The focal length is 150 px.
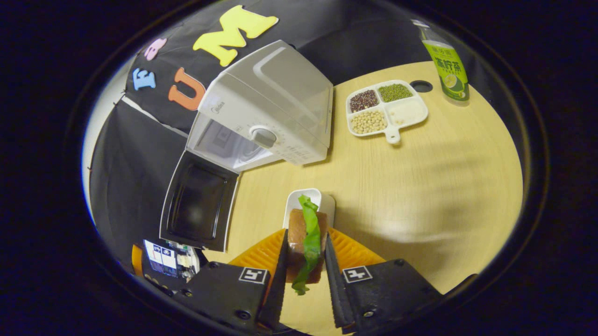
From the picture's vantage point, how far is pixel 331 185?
261 millimetres

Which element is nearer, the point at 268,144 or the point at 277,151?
the point at 268,144

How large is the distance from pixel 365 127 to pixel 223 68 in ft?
2.14

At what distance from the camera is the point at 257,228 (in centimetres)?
34.6

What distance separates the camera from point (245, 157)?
0.46 metres

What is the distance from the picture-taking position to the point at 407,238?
0.14 meters

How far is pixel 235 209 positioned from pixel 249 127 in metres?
0.38

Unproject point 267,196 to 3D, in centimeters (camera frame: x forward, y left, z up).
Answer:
(37.2, 8.5, -7.4)

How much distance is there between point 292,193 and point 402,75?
0.43 m

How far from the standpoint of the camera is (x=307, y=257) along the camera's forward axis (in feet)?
0.34

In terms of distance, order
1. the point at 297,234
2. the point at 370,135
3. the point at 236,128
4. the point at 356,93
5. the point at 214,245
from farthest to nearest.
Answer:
the point at 214,245, the point at 356,93, the point at 370,135, the point at 236,128, the point at 297,234

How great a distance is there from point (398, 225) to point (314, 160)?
0.19 m

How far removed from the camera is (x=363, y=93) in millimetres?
290

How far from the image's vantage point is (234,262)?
0.247 ft

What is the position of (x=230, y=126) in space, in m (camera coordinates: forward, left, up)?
(0.208, 0.111, 0.081)

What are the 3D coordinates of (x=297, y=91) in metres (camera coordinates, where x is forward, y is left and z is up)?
(0.235, 0.005, 0.163)

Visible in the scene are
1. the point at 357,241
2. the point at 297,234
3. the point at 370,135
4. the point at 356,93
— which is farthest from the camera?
the point at 356,93

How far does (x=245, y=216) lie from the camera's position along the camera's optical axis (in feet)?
1.33

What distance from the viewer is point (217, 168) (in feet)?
1.53

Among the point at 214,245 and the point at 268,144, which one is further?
the point at 214,245

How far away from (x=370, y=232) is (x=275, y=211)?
0.713 feet

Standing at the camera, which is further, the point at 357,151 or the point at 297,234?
the point at 357,151

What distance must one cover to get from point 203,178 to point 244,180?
14.8 cm
